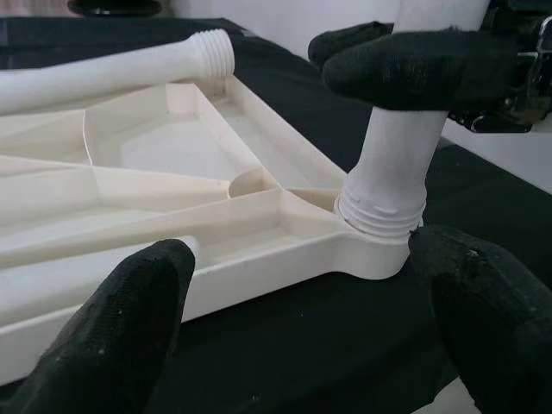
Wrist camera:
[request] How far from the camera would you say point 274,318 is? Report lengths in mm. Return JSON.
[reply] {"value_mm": 191}
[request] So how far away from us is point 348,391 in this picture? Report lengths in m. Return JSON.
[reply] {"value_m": 0.175}
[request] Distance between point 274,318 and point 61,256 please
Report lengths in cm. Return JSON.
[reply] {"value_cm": 12.0}
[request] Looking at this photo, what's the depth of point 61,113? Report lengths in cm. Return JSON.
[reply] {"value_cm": 31.4}
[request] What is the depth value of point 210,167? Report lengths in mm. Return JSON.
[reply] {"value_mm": 293}
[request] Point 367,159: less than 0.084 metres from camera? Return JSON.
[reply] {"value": false}
